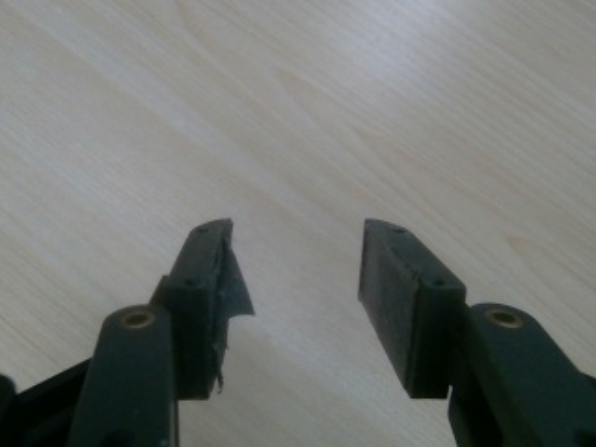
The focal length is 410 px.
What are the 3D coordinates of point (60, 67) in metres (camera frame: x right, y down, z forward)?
(-0.112, -0.073, 0.180)

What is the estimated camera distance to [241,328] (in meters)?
0.17

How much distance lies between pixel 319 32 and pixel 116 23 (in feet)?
0.36

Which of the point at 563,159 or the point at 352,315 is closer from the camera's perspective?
the point at 352,315

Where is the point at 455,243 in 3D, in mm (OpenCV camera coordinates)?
(77, 10, 209)

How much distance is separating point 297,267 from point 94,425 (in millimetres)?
134

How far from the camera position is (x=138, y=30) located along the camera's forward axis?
19.8 centimetres

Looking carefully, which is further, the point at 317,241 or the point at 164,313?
the point at 317,241

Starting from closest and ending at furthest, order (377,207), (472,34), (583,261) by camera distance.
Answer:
(377,207)
(583,261)
(472,34)

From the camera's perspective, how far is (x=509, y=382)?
0.191 feet

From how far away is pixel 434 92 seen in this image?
239mm

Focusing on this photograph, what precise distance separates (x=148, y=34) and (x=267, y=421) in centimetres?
19.0

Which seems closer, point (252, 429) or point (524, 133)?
point (252, 429)

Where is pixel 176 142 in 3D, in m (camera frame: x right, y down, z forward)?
(-0.057, -0.038, 0.184)

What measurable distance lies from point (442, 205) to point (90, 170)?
0.559ft

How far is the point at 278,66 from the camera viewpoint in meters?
0.21

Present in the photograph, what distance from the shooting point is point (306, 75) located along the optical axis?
0.22 m

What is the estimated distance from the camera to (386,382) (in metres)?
0.17

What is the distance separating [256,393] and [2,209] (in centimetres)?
12.6

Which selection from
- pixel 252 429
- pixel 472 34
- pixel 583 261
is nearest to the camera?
pixel 252 429

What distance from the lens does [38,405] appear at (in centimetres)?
6.0

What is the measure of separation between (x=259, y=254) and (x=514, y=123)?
0.575 ft

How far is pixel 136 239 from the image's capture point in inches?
6.48
